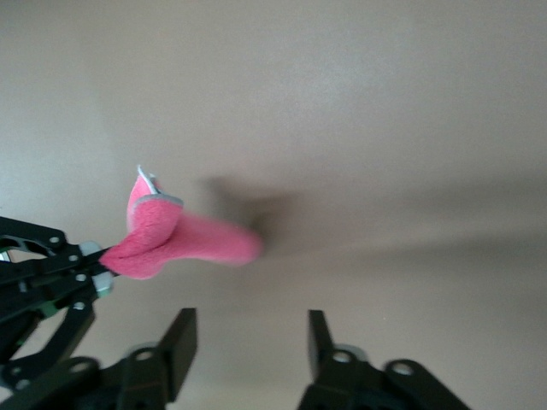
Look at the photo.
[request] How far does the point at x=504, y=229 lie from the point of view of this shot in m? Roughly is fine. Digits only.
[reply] 0.37
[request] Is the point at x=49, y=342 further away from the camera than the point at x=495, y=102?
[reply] No
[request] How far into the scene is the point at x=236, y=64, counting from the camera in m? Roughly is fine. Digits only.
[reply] 0.42
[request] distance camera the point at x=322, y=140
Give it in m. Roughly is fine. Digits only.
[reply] 0.41
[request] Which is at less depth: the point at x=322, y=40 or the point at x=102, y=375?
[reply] point at x=102, y=375
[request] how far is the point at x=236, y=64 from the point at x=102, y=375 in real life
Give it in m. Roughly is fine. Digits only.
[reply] 0.39
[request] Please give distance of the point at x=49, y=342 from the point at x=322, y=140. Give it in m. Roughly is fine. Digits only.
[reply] 0.33
